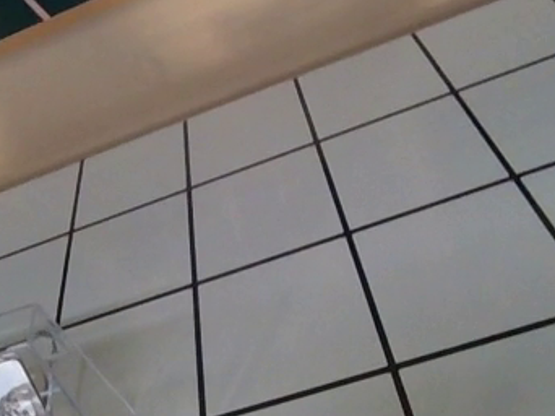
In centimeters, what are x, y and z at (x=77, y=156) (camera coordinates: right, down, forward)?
(-18.8, -4.8, 58.8)

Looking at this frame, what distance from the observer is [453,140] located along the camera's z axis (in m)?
0.421

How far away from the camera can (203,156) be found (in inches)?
19.67

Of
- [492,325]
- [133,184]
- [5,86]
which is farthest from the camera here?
[5,86]

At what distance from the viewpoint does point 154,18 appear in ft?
1.749

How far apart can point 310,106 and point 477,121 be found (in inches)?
5.05

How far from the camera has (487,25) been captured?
505mm

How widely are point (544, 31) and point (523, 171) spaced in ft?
0.479

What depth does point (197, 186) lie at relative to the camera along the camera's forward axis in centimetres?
47.7

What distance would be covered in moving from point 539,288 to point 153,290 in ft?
0.738

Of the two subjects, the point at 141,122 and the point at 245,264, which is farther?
the point at 141,122

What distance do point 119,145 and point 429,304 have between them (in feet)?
1.135

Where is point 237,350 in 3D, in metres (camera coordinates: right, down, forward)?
(-0.022, 0.078, 0.351)

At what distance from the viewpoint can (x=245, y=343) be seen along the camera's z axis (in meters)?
0.352

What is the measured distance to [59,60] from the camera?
542 millimetres

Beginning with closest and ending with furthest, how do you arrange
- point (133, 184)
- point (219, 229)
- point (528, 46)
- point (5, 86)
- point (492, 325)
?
point (492, 325) < point (219, 229) < point (528, 46) < point (133, 184) < point (5, 86)

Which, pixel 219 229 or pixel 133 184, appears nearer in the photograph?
pixel 219 229

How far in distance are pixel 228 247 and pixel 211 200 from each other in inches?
2.12

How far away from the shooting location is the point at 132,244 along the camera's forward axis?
44.9cm

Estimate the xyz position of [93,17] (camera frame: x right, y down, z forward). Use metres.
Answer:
(-0.153, -0.158, 0.525)

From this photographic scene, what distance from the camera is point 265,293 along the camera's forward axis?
37.6 cm

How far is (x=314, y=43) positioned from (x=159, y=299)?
28.0cm

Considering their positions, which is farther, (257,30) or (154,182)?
(257,30)
